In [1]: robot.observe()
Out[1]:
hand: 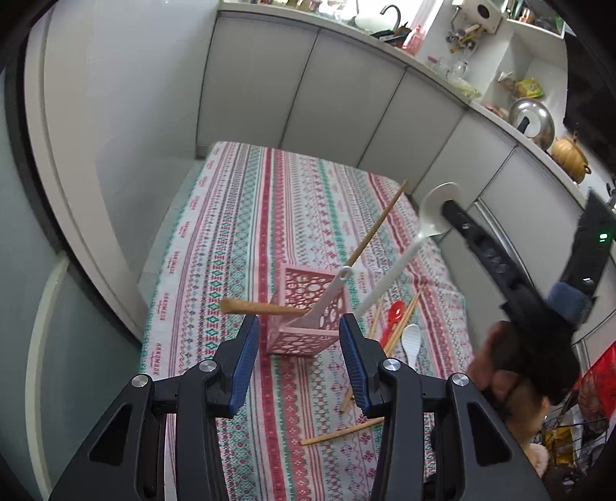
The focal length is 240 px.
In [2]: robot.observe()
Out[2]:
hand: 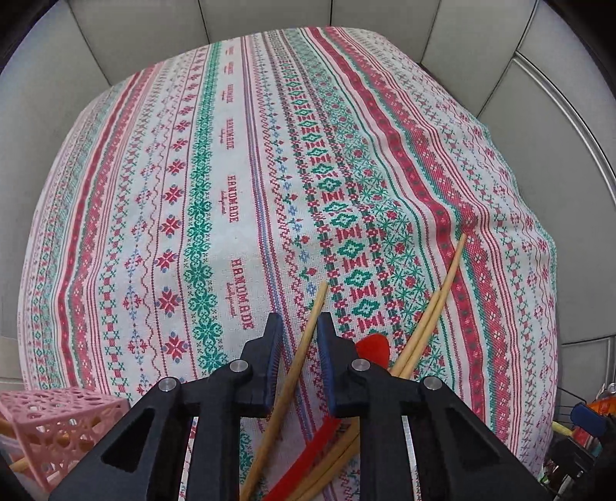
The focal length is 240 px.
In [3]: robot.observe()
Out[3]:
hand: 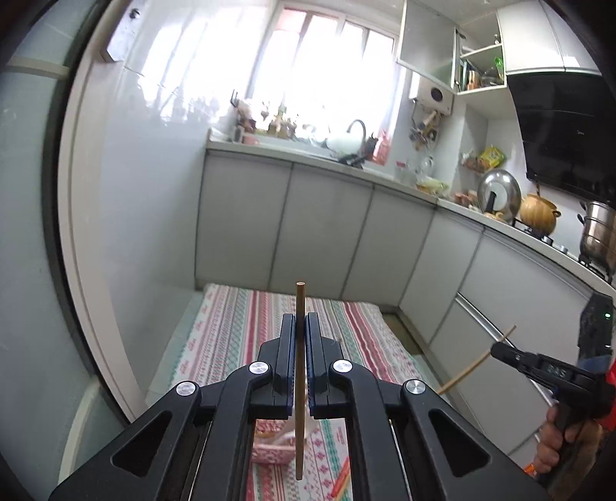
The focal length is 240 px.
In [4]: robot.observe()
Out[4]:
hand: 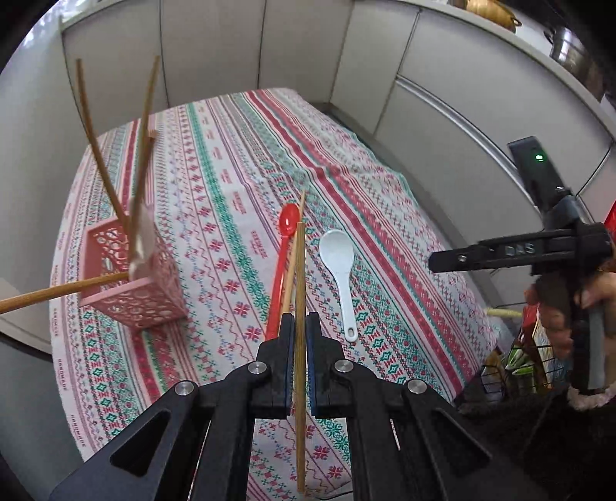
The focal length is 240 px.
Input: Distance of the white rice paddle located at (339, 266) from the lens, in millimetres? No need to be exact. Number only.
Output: 285
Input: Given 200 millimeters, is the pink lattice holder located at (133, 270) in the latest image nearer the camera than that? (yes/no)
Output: Yes.
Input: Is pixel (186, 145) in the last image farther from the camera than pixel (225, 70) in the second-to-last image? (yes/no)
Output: No.
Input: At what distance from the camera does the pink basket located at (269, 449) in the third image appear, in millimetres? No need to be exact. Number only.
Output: 238
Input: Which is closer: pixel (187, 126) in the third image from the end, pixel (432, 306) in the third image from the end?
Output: pixel (432, 306) in the third image from the end
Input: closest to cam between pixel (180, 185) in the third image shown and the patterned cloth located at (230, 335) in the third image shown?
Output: patterned cloth located at (230, 335) in the third image shown
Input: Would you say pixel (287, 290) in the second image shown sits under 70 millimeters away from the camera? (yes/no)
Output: No.
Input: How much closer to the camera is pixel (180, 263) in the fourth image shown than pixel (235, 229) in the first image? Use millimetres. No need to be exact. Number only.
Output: 147
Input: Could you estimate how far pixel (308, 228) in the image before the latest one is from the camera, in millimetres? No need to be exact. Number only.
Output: 1135
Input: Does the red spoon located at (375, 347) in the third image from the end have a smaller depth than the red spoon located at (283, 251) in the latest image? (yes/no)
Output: Yes.
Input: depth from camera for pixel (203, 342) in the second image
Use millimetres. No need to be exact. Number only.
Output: 125
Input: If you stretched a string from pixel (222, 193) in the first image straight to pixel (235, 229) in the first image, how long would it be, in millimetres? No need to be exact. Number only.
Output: 101
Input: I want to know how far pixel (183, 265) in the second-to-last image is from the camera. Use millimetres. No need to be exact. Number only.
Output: 966
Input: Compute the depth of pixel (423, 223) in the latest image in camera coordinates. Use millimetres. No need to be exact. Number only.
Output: 350
